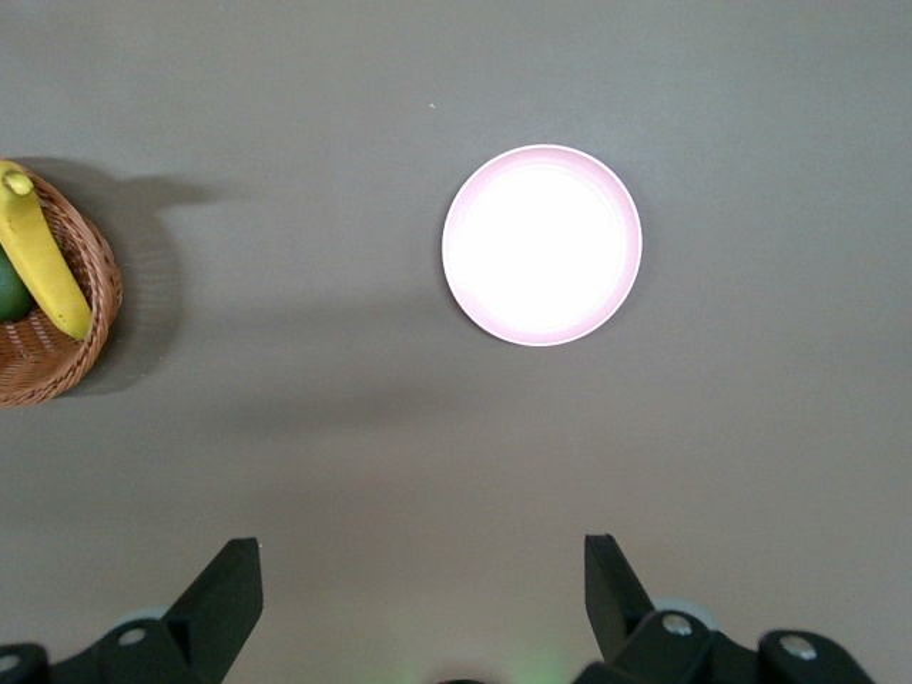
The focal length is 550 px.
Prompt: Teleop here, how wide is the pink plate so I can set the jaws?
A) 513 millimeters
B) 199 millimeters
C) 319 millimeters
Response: B) 199 millimeters

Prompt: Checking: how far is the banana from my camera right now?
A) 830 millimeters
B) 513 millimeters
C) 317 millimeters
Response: B) 513 millimeters

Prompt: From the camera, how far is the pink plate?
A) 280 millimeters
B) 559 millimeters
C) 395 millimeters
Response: B) 559 millimeters

